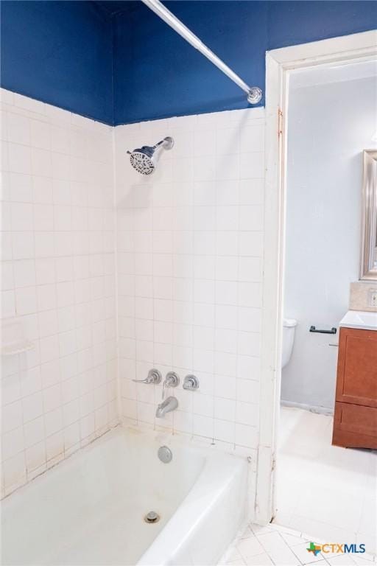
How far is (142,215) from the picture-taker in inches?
79.7

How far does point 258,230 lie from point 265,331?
45 centimetres

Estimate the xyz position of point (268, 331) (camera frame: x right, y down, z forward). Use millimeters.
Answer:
(352, 213, 1783)

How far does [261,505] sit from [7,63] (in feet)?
7.05

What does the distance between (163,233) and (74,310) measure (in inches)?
21.9

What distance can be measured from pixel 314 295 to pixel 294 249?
1.27 ft

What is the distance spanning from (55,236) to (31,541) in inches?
48.4

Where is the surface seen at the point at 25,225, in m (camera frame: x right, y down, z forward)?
(-0.64, -0.23, 1.60)

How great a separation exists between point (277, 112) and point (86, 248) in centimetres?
104

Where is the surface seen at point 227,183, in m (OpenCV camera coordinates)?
(0.18, -0.44, 1.80)

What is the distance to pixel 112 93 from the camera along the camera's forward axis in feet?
6.67

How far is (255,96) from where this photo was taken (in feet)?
5.52

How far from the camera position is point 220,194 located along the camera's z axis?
5.98 ft

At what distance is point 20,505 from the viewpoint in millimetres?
1564

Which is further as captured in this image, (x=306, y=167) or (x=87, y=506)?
(x=306, y=167)

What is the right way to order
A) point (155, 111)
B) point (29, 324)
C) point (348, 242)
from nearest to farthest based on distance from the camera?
point (29, 324) → point (155, 111) → point (348, 242)

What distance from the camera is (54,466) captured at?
1.78 metres

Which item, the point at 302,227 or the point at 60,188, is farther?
the point at 302,227

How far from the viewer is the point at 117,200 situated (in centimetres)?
209

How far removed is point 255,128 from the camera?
1.72m

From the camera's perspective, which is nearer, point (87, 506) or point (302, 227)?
point (87, 506)

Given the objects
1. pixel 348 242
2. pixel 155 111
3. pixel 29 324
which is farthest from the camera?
pixel 348 242

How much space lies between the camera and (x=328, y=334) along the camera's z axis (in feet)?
10.1
